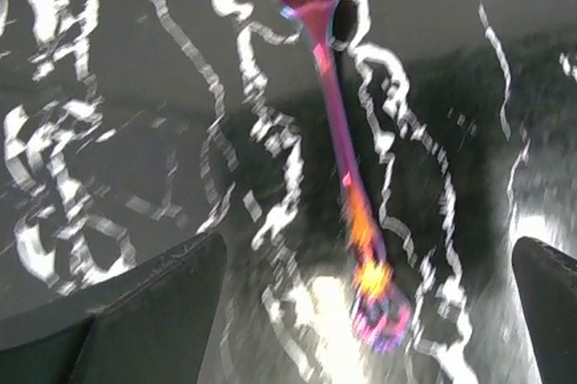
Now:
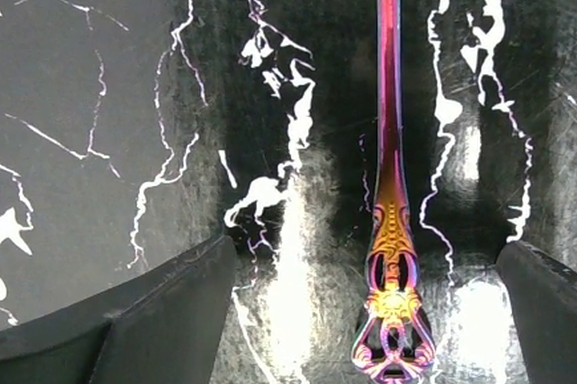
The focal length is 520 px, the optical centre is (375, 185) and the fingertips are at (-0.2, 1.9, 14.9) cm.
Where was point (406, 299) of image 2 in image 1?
[379, 274]
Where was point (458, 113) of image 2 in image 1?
[391, 143]
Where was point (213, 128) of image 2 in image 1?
[241, 180]
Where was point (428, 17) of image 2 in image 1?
[358, 90]
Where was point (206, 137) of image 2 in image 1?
[237, 187]
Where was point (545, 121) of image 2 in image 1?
[449, 135]
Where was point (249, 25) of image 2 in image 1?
[255, 114]
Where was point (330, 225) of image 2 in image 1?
[324, 232]
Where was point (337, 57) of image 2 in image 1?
[310, 122]
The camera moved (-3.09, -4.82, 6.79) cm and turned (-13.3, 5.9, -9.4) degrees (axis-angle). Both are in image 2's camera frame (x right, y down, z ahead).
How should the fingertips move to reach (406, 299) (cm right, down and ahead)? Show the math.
Same point in image 1: (379, 274)
Lens distortion: small
With the camera's turn undone = (379, 274) rotated by (13.3, -5.9, 9.4) degrees = (321, 148)
Parallax in y = 148 - 299 = -151 px
Pixels from centre = 148 - 185 = -37 px
Depth = (focal length * move down - pixels from centre * move ahead) / parallax = (520 * (-4.82) - (-37) * 6.79) / (-151) = (-2506.4 - (-251.23)) / (-151) = -2255.17 / (-151) = 14.9 cm
Right of the camera = (x - centre x) * depth / focal length = (406 - 375) * 14.9 / 520 = 0.9 cm
Down from the camera = (y - centre y) * depth / focal length = (299 - 185) * 14.9 / 520 = 3.3 cm
From the fingertips = (right, down, depth) - fingertips = (0.9, 3.3, 14.9) - (-0.2, 1.9, 14.9) = (1.1, 1.4, 0.0) cm
Between the fingers? yes
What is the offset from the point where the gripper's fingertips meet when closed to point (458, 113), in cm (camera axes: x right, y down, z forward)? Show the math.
Same point in image 1: (391, 143)
Lens distortion: small
With the camera's turn undone = (391, 143) rotated by (13.3, -5.9, 9.4) degrees = (354, 16)
Parallax in x = 354 - 458 = -104 px
Pixels from centre = 354 - 375 = -21 px
Depth = (focal length * move right - pixels from centre * move ahead) / parallax = (520 * (-3.09) - (-21) * 6.79) / (-104) = (-1606.8 - (-142.59)) / (-104) = -1464.21 / (-104) = 14.1 cm
Right of the camera = (x - centre x) * depth / focal length = (458 - 375) * 14.1 / 520 = 2.3 cm
Down from the camera = (y - centre y) * depth / focal length = (113 - 185) * 14.1 / 520 = -2.0 cm
From the fingertips = (right, down, depth) - fingertips = (2.3, -2.0, 14.1) - (-0.2, 1.9, 14.9) = (2.5, -3.9, -0.8) cm
Between the fingers? no
